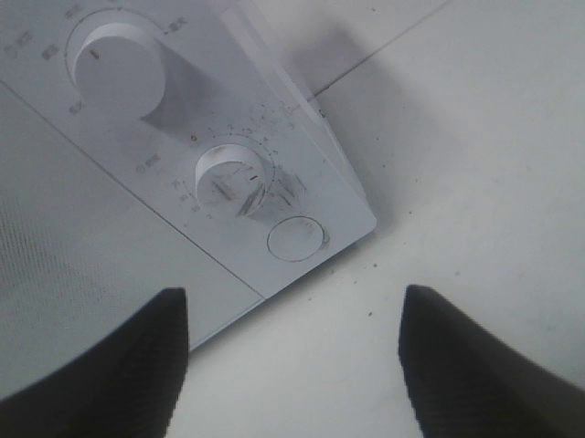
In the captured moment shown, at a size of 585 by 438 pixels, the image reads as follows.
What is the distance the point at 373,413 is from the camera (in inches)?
9.10

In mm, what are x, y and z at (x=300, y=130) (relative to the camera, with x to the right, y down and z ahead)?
(4, -37, 238)

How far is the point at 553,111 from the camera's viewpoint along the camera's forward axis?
287 millimetres

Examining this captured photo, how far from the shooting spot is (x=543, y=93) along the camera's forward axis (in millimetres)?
302

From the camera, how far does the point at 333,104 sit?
461 millimetres

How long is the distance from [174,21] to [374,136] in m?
0.222

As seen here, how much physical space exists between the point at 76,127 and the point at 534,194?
240mm

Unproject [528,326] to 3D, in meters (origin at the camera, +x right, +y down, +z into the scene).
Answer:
(0.108, 0.057, 0.211)

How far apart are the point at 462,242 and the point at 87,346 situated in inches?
9.63

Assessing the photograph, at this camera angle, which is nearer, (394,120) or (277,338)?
(277,338)

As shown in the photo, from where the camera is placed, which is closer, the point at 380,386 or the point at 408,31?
the point at 380,386

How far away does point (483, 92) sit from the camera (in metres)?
0.338

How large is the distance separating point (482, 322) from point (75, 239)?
0.714ft

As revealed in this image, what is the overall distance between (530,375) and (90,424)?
0.069 m

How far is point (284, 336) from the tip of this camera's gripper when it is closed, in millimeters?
189

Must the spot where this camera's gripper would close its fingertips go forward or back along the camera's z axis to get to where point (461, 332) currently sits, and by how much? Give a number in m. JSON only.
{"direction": "back", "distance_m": 0.029}

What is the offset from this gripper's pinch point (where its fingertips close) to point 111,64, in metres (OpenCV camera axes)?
(-0.074, -0.087, 0.067)

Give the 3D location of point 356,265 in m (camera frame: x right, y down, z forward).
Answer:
(0.042, 0.042, 0.302)

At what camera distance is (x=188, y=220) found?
25.8 centimetres

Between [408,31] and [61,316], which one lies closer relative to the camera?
[61,316]

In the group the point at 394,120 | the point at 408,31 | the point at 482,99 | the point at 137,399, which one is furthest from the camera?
the point at 408,31

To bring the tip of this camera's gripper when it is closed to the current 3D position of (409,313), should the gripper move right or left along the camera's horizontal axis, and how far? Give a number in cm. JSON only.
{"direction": "right", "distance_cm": 2.8}

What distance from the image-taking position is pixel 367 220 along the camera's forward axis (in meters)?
0.282

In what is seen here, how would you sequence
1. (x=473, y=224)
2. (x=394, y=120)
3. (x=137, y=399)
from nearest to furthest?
(x=137, y=399), (x=473, y=224), (x=394, y=120)

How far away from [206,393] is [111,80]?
8.66 inches

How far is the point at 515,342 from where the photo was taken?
21.0 cm

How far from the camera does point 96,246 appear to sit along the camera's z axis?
0.258m
